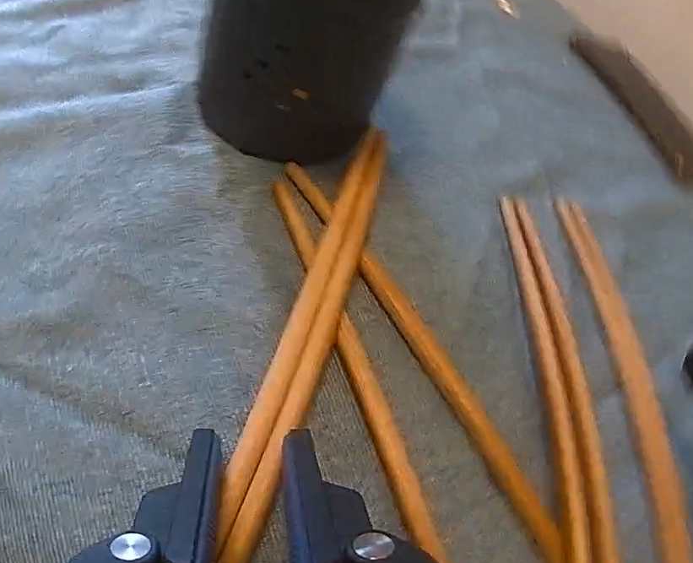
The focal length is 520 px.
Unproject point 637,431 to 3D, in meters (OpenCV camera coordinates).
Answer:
(0.118, 0.056, 0.177)

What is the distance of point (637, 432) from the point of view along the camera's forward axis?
177 mm

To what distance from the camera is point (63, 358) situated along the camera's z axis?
5.16 inches

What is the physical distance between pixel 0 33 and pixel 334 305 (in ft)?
0.734

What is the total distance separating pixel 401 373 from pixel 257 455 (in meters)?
0.056

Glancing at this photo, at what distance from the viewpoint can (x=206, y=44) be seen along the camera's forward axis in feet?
0.570

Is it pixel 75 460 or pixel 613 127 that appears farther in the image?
pixel 613 127

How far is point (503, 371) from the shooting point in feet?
0.573

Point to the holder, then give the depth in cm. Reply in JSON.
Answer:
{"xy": [308, 20], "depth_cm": 14.7}

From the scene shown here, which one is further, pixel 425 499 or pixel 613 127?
pixel 613 127

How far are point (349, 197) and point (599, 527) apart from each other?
143 mm

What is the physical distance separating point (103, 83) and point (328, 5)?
114 mm

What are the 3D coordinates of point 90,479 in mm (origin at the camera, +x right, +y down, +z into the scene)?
(-65, 52, 116)

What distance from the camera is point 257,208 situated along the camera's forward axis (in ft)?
0.596

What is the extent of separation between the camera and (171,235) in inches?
6.50

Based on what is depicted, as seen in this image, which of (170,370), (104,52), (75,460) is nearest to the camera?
(75,460)

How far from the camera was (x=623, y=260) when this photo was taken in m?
0.235

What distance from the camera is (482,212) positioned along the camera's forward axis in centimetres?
21.8
